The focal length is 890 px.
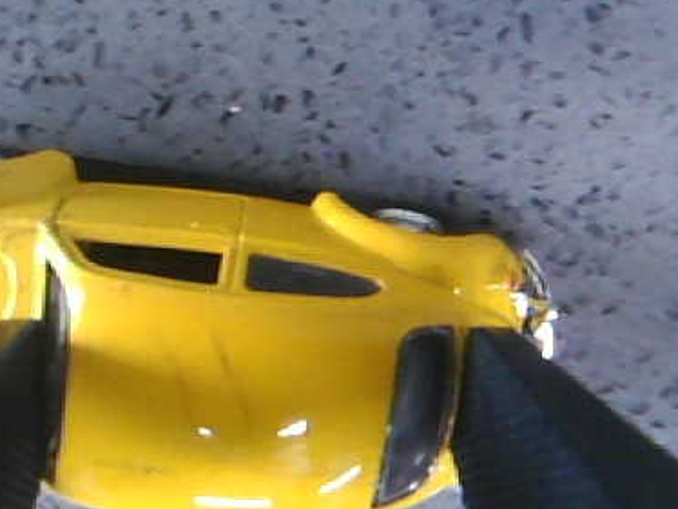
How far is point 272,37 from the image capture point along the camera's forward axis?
0.135 m

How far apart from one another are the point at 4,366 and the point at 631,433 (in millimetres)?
65

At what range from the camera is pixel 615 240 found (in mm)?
150

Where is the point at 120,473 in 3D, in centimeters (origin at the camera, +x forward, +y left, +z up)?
(10.9, 2.6, -2.6)

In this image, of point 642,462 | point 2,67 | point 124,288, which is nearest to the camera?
point 642,462

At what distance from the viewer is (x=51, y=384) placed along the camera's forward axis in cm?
10.9

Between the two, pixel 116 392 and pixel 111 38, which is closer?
pixel 116 392

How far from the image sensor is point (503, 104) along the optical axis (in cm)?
14.1

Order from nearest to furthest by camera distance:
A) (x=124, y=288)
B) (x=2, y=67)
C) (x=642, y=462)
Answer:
1. (x=642, y=462)
2. (x=124, y=288)
3. (x=2, y=67)

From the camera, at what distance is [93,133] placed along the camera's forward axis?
0.137 m

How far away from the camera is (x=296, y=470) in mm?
111

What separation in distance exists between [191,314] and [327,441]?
0.023 meters

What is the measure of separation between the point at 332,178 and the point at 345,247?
23 millimetres

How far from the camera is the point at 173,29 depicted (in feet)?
0.435

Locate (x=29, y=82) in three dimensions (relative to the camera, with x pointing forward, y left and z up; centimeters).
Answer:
(13.3, 4.8, 2.7)

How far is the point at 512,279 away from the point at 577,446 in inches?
1.78

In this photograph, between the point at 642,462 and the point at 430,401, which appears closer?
the point at 642,462

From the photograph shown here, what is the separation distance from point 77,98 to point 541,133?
0.240 ft

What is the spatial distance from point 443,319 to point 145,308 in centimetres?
3.8

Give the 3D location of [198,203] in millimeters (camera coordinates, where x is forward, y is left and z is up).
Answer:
(125, 20, 7)

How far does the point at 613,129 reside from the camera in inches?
5.68

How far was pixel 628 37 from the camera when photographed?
140mm

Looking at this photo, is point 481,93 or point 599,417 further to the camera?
point 481,93
